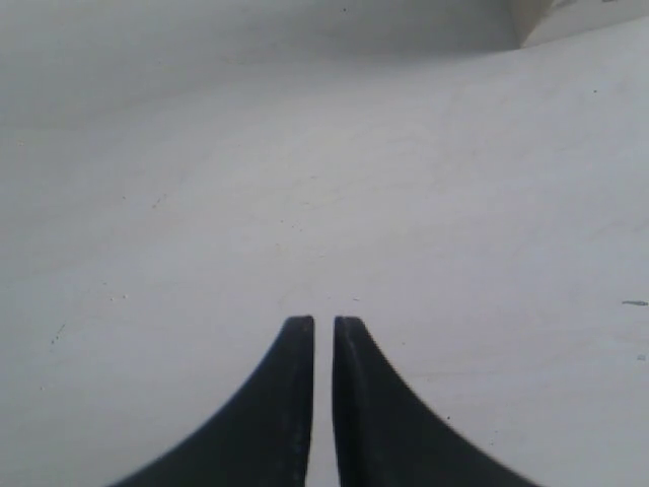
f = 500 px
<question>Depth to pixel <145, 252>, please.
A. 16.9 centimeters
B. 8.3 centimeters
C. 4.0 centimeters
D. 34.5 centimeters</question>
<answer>D.</answer>
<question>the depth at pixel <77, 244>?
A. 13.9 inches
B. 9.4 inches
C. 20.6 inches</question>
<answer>A.</answer>
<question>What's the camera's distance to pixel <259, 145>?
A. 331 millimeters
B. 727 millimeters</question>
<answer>A.</answer>
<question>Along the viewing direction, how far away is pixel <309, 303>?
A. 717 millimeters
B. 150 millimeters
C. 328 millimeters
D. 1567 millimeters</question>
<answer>C.</answer>
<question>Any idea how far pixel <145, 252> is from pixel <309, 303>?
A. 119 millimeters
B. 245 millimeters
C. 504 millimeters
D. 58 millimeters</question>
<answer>A.</answer>
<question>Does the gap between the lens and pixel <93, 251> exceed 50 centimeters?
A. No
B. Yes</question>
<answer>A.</answer>
